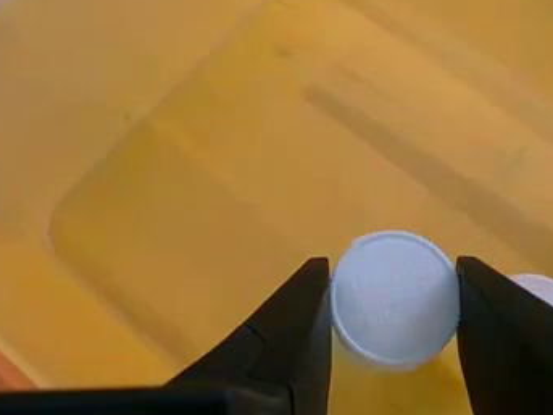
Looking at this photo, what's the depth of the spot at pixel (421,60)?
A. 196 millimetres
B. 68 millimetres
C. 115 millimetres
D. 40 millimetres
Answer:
A
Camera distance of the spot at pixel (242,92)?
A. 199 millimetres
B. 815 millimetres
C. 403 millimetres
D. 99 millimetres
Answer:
A
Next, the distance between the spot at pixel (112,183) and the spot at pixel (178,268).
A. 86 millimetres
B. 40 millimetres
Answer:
B
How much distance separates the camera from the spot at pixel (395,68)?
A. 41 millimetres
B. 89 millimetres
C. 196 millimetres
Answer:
C
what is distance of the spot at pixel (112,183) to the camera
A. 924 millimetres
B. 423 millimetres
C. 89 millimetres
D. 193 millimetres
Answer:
D
